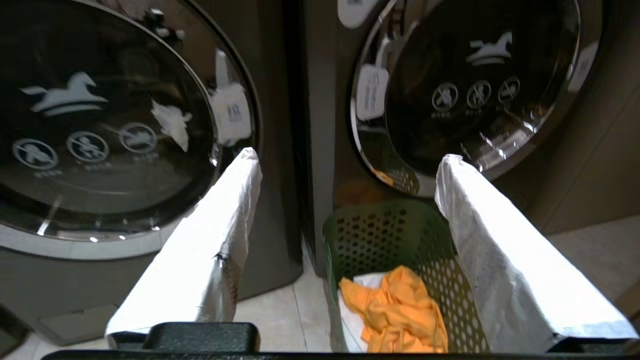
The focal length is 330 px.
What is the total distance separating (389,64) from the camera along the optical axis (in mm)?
547

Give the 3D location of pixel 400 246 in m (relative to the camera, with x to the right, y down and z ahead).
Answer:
(0.219, 0.171, 0.859)

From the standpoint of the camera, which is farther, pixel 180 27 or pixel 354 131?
pixel 354 131

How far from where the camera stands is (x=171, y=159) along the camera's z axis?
1.881ft

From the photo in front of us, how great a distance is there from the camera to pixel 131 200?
1.980ft

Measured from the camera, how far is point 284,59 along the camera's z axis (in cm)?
54.8

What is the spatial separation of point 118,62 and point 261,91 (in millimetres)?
206

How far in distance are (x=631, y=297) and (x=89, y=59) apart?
3.643 ft

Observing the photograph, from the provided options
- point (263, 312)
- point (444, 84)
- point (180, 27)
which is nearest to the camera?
point (180, 27)

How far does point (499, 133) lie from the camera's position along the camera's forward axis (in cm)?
72.7

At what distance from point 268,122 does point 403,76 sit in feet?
0.835

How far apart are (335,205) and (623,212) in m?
1.048

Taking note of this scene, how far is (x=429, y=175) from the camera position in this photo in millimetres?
734

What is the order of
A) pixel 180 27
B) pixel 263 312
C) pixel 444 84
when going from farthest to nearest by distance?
pixel 263 312 → pixel 444 84 → pixel 180 27

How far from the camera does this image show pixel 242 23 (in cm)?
46.9

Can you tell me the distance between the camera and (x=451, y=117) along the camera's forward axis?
66.0 centimetres

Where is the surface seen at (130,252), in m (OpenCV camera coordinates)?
(-0.383, 0.143, 0.661)

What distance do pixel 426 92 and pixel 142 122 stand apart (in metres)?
0.496

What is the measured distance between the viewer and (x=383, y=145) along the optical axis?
65.5 cm

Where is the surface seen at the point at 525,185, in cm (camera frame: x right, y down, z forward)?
(56.2, 0.8, 87.1)

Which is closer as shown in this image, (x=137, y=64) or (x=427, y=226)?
(x=137, y=64)

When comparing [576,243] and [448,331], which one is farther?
[576,243]

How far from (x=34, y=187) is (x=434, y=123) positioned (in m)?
0.728
